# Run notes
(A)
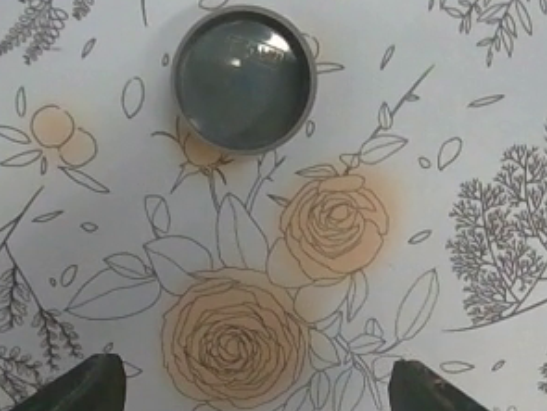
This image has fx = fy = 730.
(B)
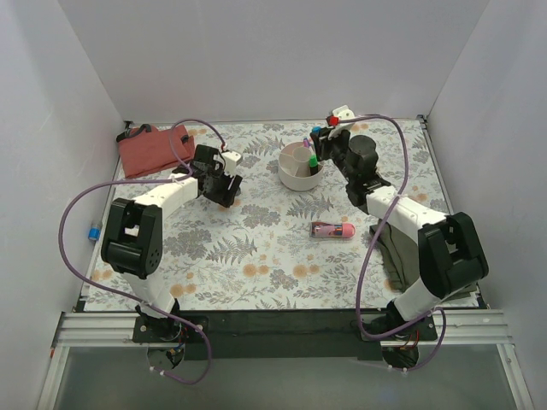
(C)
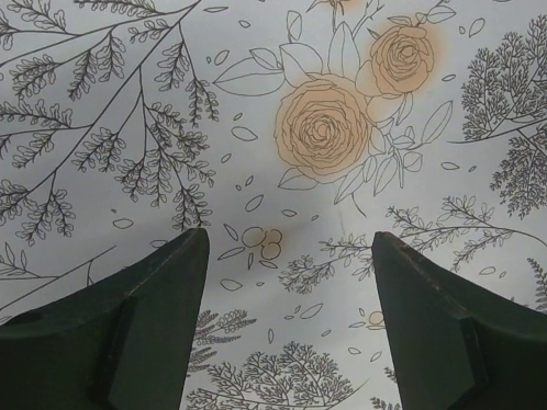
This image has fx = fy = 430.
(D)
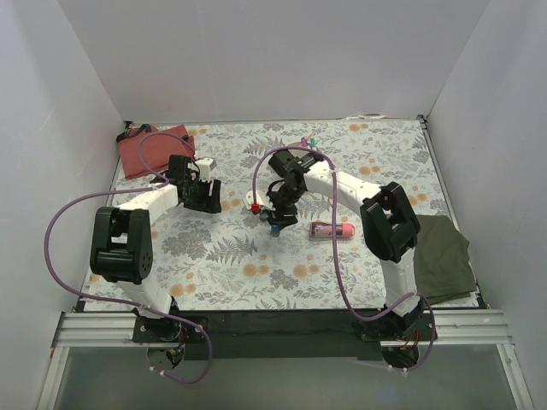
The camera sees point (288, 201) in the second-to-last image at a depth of 17 centimeters.
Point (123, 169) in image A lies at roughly 18 centimeters from the camera.
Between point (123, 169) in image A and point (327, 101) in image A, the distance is 5 centimeters.
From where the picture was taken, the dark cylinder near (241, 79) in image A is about 17 centimeters away.
